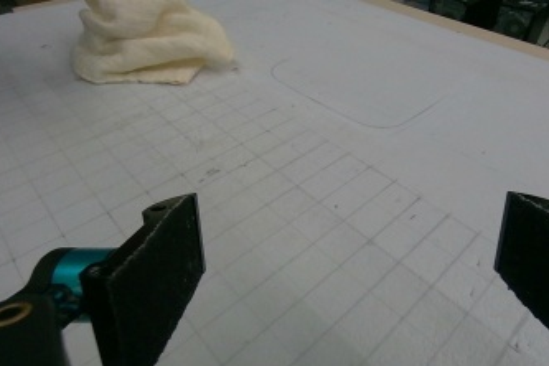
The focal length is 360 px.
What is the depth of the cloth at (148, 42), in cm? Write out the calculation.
True size ≈ 13.5 cm
Edge pixels: (78, 42), (229, 42)
Apparent size = 229 − 78 = 151 px
Distance = focal length × true size / apparent size = 360 × 13.5 / 151 = 32.2 cm
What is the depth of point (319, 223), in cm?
20.3
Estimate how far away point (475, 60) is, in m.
0.356
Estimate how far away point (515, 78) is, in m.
0.332
